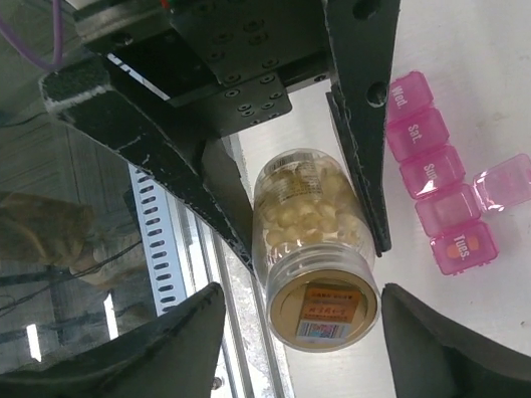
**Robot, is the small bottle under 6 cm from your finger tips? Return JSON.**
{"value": true}

